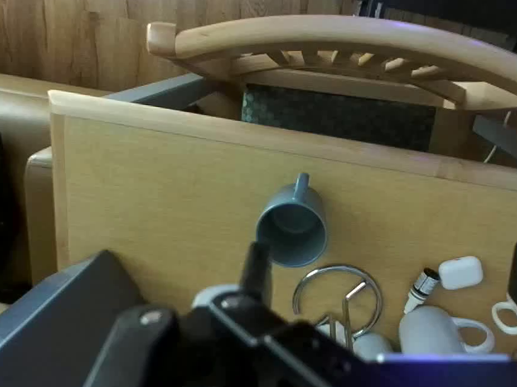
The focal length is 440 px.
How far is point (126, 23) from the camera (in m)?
1.303
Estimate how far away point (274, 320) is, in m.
0.106
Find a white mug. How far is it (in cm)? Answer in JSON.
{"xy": [434, 330], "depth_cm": 60.1}
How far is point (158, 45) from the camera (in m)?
0.445
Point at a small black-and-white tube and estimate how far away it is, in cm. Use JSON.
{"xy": [421, 288], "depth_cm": 62.8}
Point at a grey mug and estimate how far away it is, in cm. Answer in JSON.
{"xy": [292, 225], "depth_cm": 62.1}
